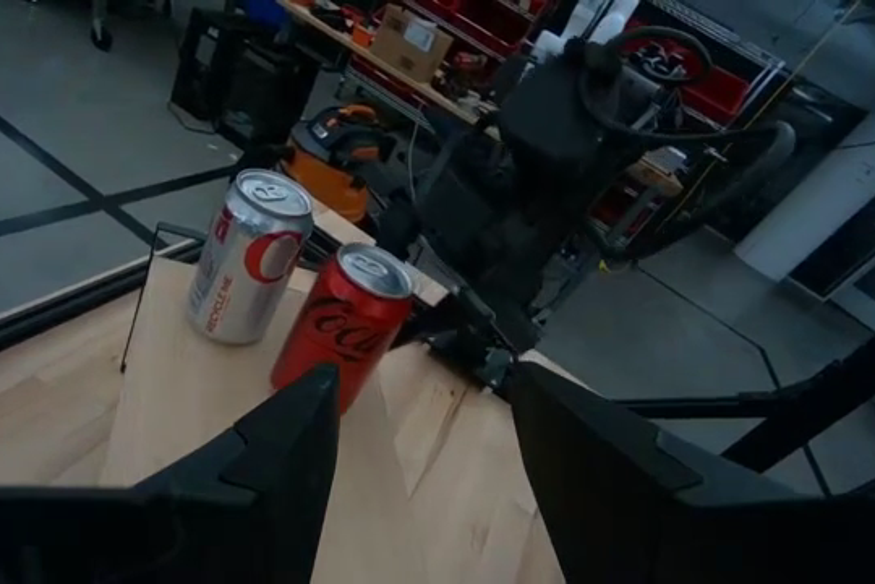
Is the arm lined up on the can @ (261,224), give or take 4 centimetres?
no
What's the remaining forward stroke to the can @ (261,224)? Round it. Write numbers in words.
twenty-four centimetres
